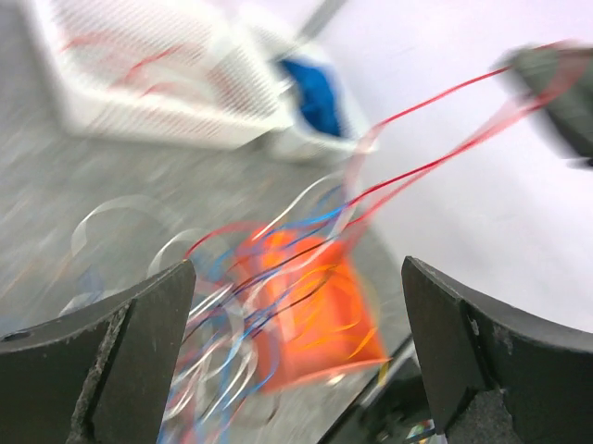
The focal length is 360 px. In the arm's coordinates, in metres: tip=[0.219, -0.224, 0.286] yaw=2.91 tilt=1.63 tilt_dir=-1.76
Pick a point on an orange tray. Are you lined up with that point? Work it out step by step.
Orange tray: at (324, 333)
Where the gripper would land if lowered straight down: (94, 423)
Gap right in the image: about 0.270 m
Gap up in the image: about 0.168 m
Image right, in the arm's axes = (cos(yaw), sin(yaw)) = (cos(2.91), sin(2.91)) = (-0.973, 0.230)
Image up, in the arm's axes = (-sin(yaw), cos(yaw)) = (-0.230, -0.973)
Move = gap right * image right + gap up * image up = 0.270 * (-0.973, 0.230) + 0.168 * (-0.230, -0.973) = (-0.301, -0.101) m
New position = tip + move = (0.219, -0.224) + (-0.301, -0.101) = (-0.082, -0.325) m
Distance to move = sqrt((-0.301)^2 + (-0.101)^2) = 0.317 m
Lined up (within 0.02 m)? 0.317 >= 0.02, so no
